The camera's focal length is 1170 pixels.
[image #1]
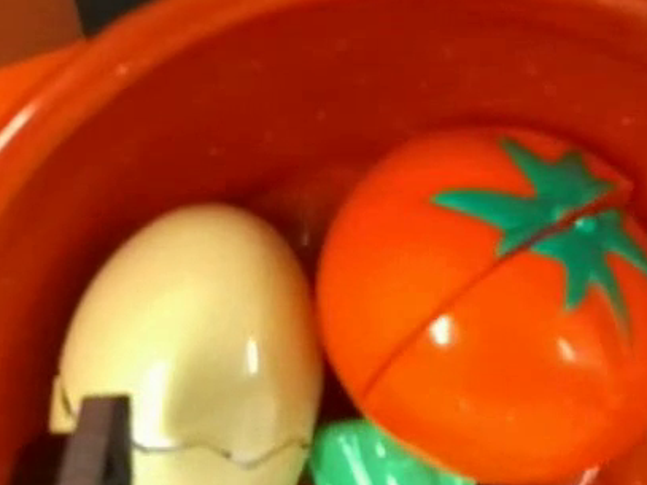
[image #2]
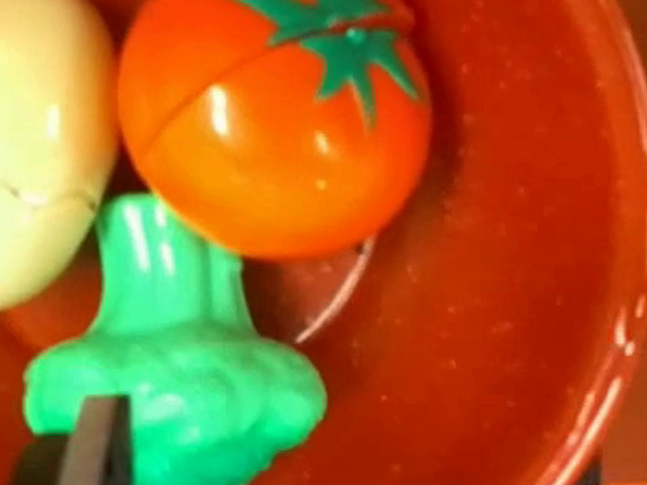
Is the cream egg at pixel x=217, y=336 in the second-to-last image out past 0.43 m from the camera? No
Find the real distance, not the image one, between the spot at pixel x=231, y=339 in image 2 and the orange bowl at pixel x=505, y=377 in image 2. About 0.053 m
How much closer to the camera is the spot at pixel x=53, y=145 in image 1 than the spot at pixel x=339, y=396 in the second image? 0.084 m
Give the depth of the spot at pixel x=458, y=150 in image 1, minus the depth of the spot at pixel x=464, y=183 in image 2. -0.057 m
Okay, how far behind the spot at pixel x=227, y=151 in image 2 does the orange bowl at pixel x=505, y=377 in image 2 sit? About 0.032 m
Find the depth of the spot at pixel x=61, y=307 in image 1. About 0.202 m
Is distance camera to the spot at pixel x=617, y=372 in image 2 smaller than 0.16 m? No
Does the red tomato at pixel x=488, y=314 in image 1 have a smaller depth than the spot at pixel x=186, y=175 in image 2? Yes
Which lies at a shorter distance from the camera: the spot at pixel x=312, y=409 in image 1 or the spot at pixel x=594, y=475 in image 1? The spot at pixel x=312, y=409 in image 1
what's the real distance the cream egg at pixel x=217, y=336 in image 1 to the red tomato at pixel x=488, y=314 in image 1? About 0.043 m
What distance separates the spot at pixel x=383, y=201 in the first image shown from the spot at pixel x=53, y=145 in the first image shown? About 0.050 m
